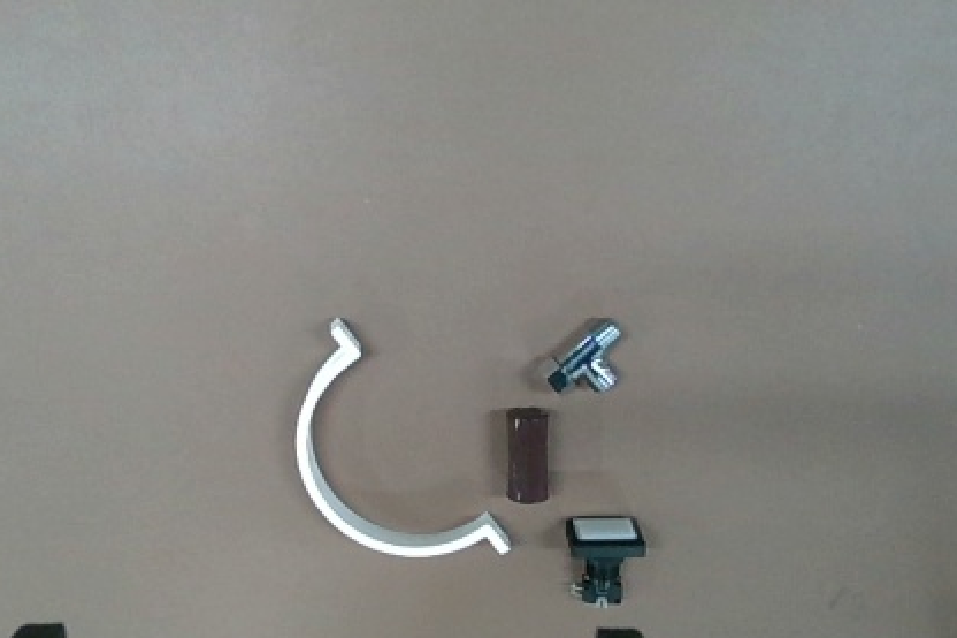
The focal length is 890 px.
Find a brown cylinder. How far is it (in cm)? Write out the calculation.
Location: (525, 422)
Endpoints: (527, 408), (527, 503)
Size in pixels = 503 − 408 = 95 px
Physical size ≈ 6.5 cm
Depth = focal length × physical size ÷ size in pixels = 890 × 6.5 ÷ 95 = 60.9 cm
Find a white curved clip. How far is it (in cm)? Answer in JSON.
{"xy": [366, 533], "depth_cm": 62.9}
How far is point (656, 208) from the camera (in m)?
0.591
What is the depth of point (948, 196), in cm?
57.9
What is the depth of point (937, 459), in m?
0.615
